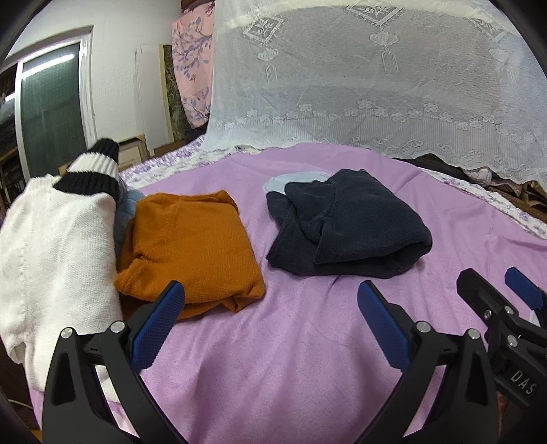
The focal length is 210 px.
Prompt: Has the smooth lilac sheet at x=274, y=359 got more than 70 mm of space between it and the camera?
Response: yes

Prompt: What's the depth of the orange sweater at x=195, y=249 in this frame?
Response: 207 mm

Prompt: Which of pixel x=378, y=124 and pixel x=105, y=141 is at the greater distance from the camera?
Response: pixel x=378, y=124

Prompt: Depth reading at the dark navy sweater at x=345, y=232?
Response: 209 mm

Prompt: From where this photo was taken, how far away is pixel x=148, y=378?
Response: 121 mm

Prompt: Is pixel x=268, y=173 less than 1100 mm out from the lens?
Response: yes

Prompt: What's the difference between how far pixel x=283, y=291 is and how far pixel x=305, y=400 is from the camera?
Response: 92 mm

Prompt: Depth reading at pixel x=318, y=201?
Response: 283 mm

